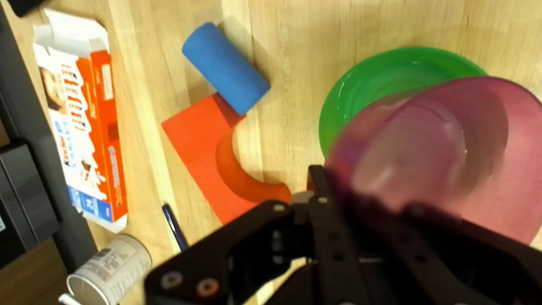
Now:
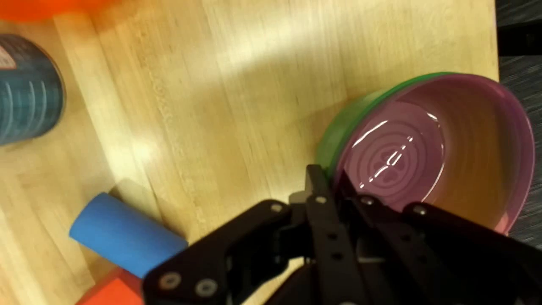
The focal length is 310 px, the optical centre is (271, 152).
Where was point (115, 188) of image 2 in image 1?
[222, 23]
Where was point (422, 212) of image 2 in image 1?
on the gripper
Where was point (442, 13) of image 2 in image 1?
out of view
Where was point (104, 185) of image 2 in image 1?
[214, 18]
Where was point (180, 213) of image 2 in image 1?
[269, 60]
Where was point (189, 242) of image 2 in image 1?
[270, 89]
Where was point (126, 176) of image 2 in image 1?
[233, 14]
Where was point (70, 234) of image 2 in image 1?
[183, 50]
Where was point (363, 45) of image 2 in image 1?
out of view
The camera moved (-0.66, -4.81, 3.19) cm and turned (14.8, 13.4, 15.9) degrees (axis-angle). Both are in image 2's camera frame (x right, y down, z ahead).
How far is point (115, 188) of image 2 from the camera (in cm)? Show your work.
Match in image 1: (222, 23)
Lens distortion: small
With the camera's turn undone = (222, 23) rotated by (-14.8, -13.4, -15.9) degrees = (126, 131)
Disparity in y = 131 - 188 = -57 px
Pixels from centre = 131 - 152 = -21 px
Depth = (focal length * move down - pixels from centre * move ahead) / disparity = (310 * (-4.81) - (-21) * 3.19) / (-57) = (-1491.1 - (-66.99)) / (-57) = -1424.11 / (-57) = 25.0 cm
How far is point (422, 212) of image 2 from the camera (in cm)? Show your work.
Match in image 1: it moves with the camera, so can't triangulate
Depth: about 11.7 cm
